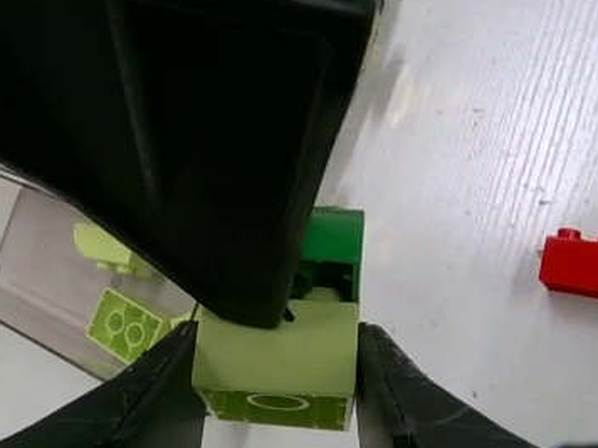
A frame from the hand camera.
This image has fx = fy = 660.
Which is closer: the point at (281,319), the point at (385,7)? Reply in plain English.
Of the point at (385,7) and the point at (281,319), the one nearer the lens is the point at (281,319).
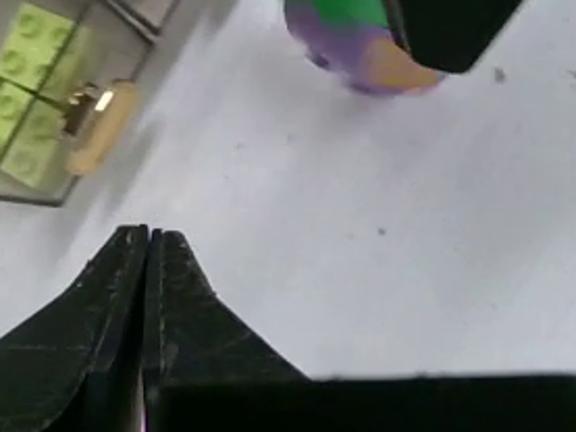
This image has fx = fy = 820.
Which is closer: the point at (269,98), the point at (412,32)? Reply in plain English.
Of the point at (412,32) and the point at (269,98), the one nearer the lens is the point at (412,32).
